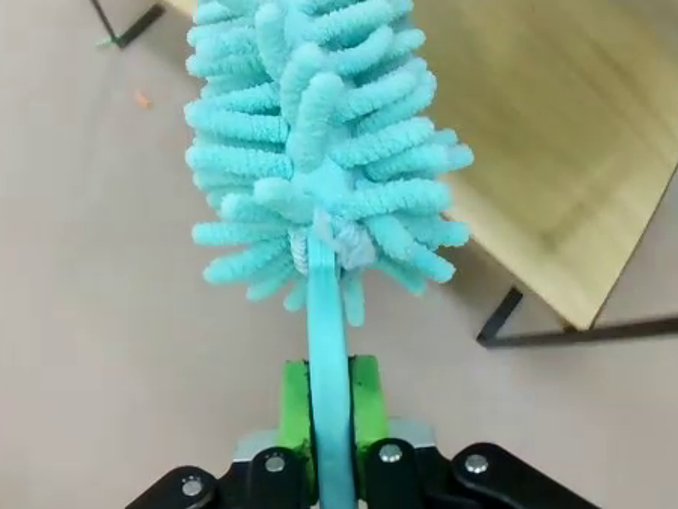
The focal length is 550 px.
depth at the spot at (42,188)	408 mm
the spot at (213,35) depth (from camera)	141 mm
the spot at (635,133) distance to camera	271 mm
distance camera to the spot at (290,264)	149 mm
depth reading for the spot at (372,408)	118 mm
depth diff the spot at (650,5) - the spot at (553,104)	-183 mm
